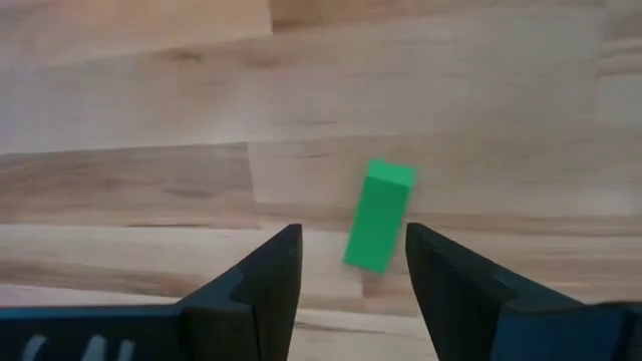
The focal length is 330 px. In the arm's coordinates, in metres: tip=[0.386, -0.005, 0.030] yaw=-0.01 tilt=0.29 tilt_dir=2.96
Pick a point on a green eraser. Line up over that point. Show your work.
Green eraser: at (378, 216)
Where the gripper would land: (374, 201)
Gap right in the picture ≈ 0.002 m
Gap up in the picture ≈ -0.006 m
Picture right, in the arm's axes = (cos(yaw), sin(yaw)) = (cos(-0.01), sin(-0.01)) = (1.000, -0.010)
Picture up, in the arm's axes = (-sin(yaw), cos(yaw)) = (0.010, 1.000)
Move = gap right × picture right + gap up × picture up = 0.002 × (1.000, -0.010) + (-0.006) × (0.010, 1.000) = (0.002, -0.006) m
New position = tip + move = (0.386, -0.005) + (0.002, -0.006) = (0.388, -0.011) m
Distance to move = √(0.002² + (-0.006)²) = 0.006 m
Lined up before the move (within 0.02 m)? 0.006 < 0.02, so yes
